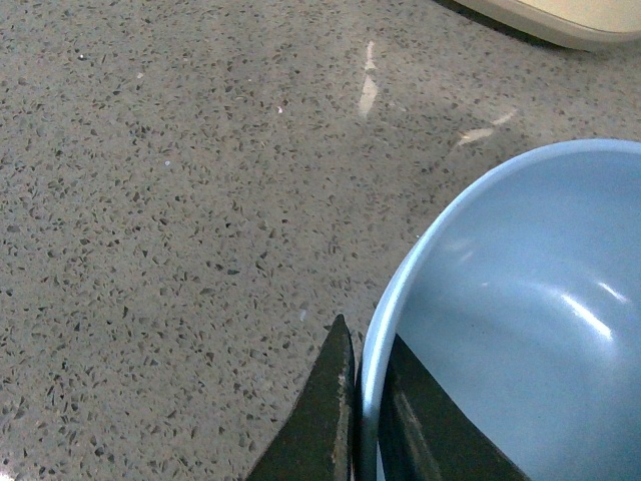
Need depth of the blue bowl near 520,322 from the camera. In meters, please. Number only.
0.128
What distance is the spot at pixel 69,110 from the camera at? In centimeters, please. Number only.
15.8
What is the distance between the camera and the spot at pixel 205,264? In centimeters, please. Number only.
14.4
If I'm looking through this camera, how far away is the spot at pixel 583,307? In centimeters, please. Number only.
12.9
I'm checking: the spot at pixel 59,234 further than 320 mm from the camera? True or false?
False.
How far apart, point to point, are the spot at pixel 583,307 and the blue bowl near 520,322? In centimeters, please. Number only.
2.2
